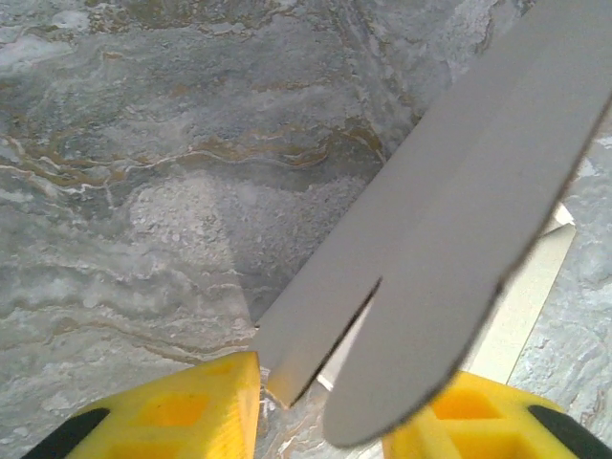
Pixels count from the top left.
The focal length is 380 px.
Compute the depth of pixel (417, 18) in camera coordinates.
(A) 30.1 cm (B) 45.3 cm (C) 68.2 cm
(A) 30.1 cm
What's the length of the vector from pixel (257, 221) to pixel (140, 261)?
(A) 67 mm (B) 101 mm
(A) 67 mm
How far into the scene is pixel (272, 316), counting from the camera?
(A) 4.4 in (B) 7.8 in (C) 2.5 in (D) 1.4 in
(B) 7.8 in
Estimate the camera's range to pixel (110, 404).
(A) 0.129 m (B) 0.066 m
(B) 0.066 m
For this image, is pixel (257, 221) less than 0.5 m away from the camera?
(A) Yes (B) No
(A) Yes
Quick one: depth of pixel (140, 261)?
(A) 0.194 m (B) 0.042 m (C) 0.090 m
(A) 0.194 m
